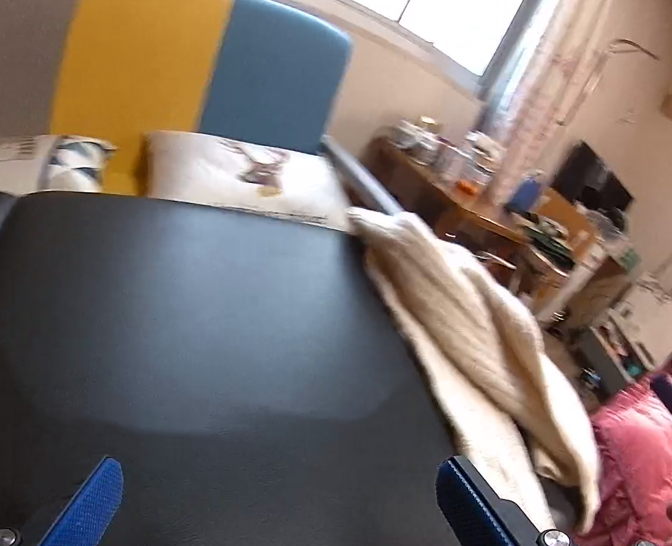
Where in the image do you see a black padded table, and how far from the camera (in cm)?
(168, 355), 29.6 cm

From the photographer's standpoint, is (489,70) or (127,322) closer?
(127,322)

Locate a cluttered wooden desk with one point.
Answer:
(483, 207)

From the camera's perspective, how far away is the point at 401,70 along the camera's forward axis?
4.411 feet

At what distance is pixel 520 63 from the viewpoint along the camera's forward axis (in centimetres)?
139.4

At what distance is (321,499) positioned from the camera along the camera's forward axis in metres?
0.256

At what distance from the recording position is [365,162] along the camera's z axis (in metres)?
1.556

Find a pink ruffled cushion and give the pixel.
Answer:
(644, 460)

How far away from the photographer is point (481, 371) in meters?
0.453

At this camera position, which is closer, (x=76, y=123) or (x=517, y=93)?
(x=76, y=123)

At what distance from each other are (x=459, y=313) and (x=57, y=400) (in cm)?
46.4

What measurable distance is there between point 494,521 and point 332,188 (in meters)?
0.942

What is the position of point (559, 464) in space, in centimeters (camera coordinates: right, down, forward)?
(31.3, 23.3, 39.8)

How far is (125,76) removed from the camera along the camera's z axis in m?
0.738

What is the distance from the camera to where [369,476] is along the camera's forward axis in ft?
0.960

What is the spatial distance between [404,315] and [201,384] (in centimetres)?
29.1

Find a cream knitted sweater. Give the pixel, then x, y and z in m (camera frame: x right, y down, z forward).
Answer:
(483, 337), at (0.200, 0.078, 0.477)

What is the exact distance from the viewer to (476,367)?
455 millimetres

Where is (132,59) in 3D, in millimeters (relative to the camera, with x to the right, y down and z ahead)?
(-457, -553, 724)

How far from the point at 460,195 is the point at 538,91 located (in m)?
0.694

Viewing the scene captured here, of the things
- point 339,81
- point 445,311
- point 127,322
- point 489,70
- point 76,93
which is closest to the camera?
point 127,322
